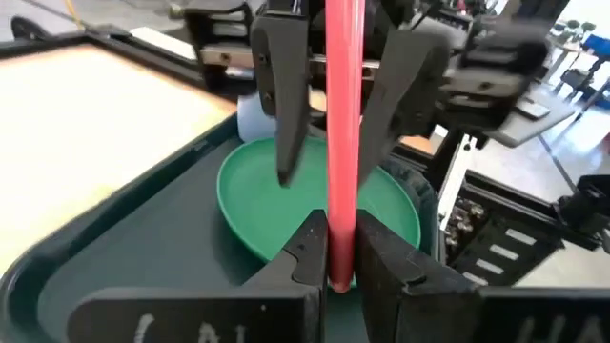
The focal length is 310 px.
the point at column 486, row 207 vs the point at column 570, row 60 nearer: the point at column 486, row 207
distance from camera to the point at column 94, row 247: 0.29m
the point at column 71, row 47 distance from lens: 0.59m
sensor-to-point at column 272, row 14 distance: 0.16m
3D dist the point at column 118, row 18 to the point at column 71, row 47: 3.22m
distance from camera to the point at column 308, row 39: 0.15m
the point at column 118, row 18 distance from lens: 3.11m
